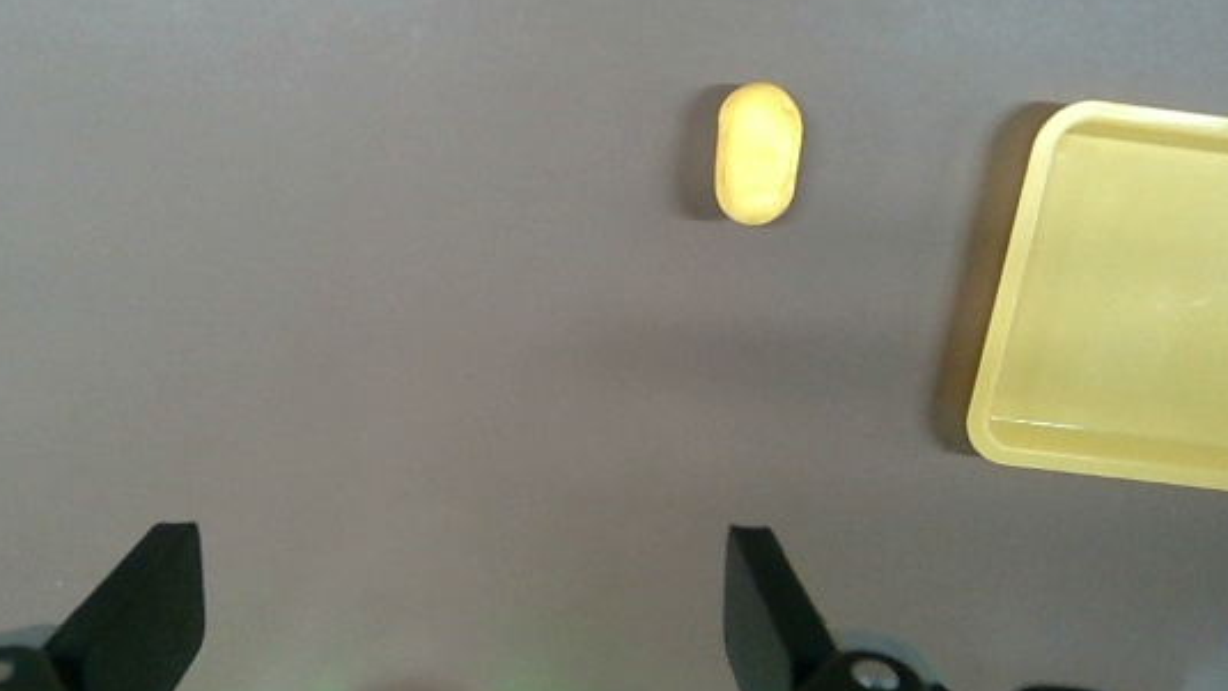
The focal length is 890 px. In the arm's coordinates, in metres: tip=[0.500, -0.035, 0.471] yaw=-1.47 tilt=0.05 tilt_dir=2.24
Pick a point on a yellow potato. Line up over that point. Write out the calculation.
Yellow potato: at (760, 129)
Where the gripper would land: (535, 259)
Error right in the image ≈ 0.144 m
Error up in the image ≈ 0.089 m
Image right, in the arm's axes = (cos(yaw), sin(yaw)) = (cos(-1.47), sin(-1.47)) = (0.101, -0.995)
Image up, in the arm's axes = (-sin(yaw), cos(yaw)) = (0.995, 0.101)
Move = error right * image right + error up * image up = 0.144 * (0.101, -0.995) + 0.089 * (0.995, 0.101) = (0.103, -0.134) m
Goal = tip + move = (0.500, -0.035) + (0.103, -0.134) = (0.603, -0.169) m
Distance to move = sqrt(0.103^2 + (-0.134)^2) = 0.169 m
Lined up to begin with (within 0.02 m)? 0.169 >= 0.02, so no
